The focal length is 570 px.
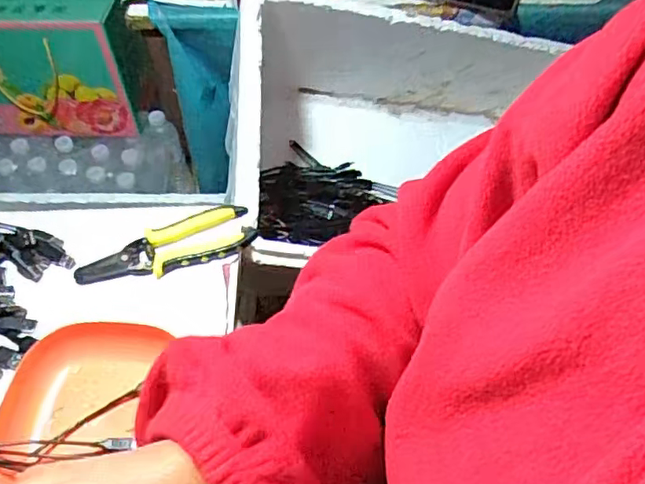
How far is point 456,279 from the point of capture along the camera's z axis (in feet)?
0.924

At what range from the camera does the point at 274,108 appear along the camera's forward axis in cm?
87.3

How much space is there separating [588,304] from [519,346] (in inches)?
1.48

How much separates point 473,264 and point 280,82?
63.9 centimetres

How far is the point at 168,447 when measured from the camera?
0.281m

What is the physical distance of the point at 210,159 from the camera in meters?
0.961

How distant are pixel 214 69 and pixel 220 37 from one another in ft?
0.194

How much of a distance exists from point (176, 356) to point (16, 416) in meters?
0.233

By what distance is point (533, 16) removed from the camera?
0.783 metres

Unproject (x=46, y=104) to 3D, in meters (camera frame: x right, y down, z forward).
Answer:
(-0.491, -0.245, 1.014)

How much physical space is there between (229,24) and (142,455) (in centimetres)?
64.1

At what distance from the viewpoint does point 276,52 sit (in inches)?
28.47

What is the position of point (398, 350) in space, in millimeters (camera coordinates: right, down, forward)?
(46, 66, 343)

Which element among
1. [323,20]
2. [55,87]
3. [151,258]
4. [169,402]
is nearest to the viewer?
[169,402]

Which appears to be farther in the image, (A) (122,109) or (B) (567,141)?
(A) (122,109)

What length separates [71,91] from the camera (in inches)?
38.39

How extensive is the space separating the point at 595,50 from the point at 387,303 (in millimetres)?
176

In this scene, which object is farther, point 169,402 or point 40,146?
point 40,146

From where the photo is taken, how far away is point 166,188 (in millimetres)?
1045

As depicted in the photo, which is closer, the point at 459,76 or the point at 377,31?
the point at 377,31

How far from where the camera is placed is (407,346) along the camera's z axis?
0.345 metres

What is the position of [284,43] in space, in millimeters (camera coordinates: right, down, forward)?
(-47, -247, 710)

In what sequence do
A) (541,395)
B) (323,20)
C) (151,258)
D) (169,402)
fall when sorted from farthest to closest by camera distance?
1. (323,20)
2. (151,258)
3. (169,402)
4. (541,395)
